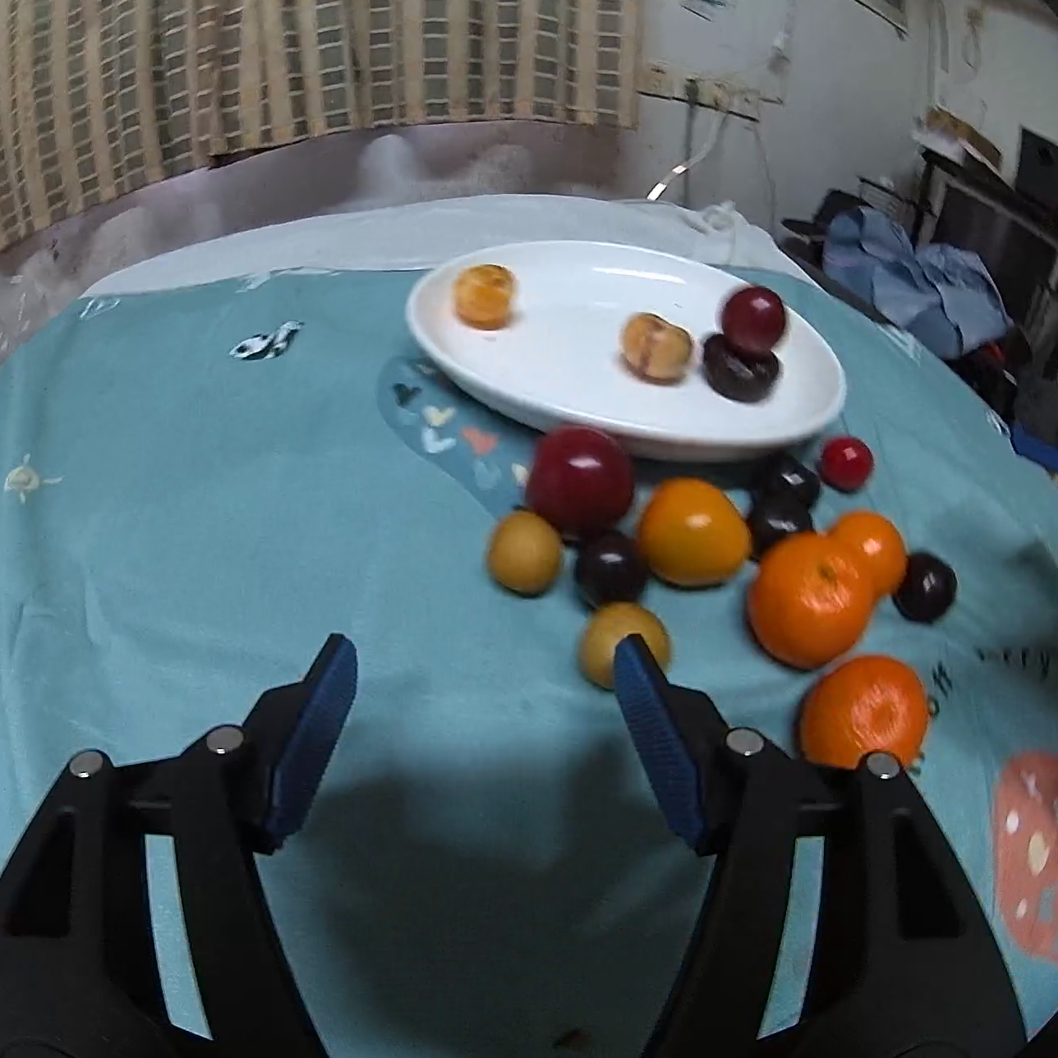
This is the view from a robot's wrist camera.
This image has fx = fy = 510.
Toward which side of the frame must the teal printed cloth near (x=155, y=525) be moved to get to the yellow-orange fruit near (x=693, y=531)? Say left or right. right
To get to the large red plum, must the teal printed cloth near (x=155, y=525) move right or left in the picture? right
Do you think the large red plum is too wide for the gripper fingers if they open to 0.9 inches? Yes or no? yes
